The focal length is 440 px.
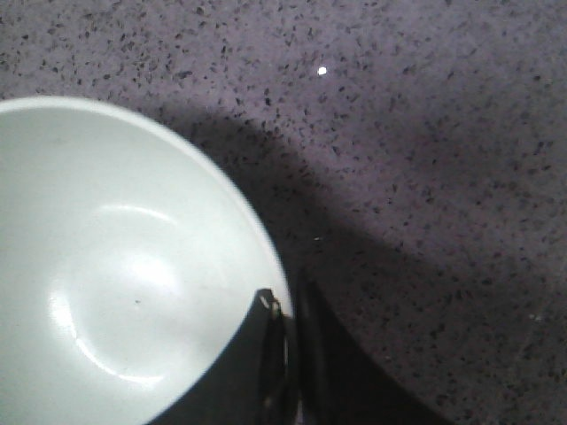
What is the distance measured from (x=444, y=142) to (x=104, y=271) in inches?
5.08

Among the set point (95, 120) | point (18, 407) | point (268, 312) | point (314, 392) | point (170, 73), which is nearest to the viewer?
point (314, 392)

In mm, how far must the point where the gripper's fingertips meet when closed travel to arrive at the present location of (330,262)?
48

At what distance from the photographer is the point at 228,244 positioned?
0.458ft

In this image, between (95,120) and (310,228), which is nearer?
(95,120)

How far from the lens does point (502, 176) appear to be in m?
0.154

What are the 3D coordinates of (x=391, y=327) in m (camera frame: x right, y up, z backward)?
(0.040, -0.045, -0.157)

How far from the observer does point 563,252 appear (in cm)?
15.1

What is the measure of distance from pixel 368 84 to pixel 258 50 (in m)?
0.044

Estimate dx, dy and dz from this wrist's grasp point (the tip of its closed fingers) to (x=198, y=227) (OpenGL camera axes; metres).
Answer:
(-0.030, 0.024, -0.028)

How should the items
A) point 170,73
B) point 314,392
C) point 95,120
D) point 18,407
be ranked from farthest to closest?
point 170,73 → point 18,407 → point 95,120 → point 314,392

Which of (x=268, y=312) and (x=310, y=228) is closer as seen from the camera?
(x=268, y=312)

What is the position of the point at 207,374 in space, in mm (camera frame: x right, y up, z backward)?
(-13, -30, -76)

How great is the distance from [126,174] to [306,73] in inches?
2.95

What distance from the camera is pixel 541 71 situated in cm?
15.3

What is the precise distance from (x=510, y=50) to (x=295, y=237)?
3.96 inches

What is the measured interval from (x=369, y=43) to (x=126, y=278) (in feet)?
0.400

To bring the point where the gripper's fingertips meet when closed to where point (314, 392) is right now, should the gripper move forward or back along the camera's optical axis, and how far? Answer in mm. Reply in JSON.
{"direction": "back", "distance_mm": 41}

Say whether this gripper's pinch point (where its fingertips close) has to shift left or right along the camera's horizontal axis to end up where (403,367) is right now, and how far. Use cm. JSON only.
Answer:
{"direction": "right", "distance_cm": 4.1}

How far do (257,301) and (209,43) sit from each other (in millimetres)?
108

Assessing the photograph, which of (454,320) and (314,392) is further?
(454,320)

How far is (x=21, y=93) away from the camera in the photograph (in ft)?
0.582

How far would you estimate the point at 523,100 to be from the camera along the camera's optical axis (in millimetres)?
153

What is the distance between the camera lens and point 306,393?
93mm

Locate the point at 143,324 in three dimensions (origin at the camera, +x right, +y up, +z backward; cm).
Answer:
(-4.8, -4.3, -15.6)

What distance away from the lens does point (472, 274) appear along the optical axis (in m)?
0.154

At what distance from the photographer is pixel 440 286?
155 millimetres
